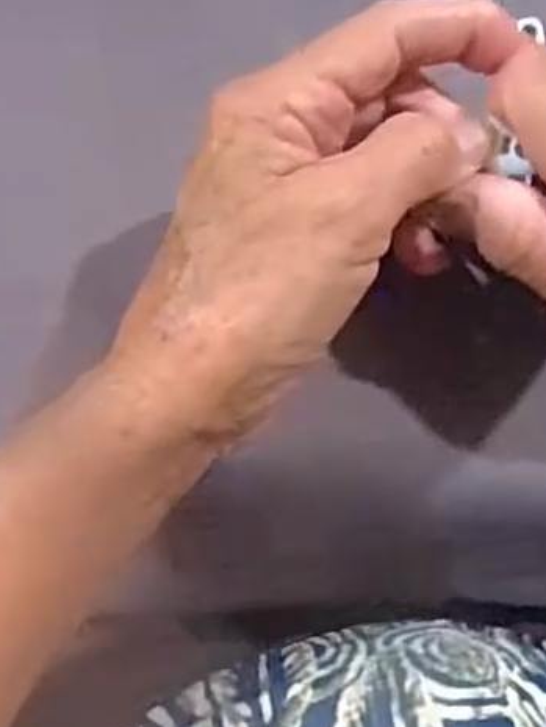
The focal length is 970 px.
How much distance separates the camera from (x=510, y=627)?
37.2 cm

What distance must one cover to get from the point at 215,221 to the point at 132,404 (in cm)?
4.7

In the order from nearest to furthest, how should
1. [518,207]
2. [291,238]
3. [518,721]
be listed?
[291,238], [518,207], [518,721]

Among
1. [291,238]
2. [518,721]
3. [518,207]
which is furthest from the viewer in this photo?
[518,721]

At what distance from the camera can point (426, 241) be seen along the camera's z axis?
0.282 m

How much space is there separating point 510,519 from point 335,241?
0.408 feet

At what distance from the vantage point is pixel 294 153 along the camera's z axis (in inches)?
9.16

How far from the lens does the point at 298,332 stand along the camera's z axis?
22.2cm

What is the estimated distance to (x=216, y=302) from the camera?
8.68 inches

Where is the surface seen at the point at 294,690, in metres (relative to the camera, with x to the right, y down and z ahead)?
(0.007, 0.108, 0.320)

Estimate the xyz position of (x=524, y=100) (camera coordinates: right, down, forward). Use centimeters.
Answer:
(6.4, -6.7, 24.8)

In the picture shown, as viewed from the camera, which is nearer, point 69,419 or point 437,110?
point 69,419

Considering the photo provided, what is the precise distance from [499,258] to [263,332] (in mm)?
73

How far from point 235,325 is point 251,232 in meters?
0.022

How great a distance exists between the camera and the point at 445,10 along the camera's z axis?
0.807ft

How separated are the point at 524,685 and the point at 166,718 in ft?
0.402

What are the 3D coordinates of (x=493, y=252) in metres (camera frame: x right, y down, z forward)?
(0.057, -0.029, 0.253)

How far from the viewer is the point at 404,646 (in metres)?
0.333

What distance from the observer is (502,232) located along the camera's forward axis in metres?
0.249

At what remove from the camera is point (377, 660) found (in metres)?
0.326

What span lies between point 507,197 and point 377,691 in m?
0.160

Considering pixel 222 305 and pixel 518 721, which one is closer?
pixel 222 305

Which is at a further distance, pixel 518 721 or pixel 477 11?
pixel 518 721
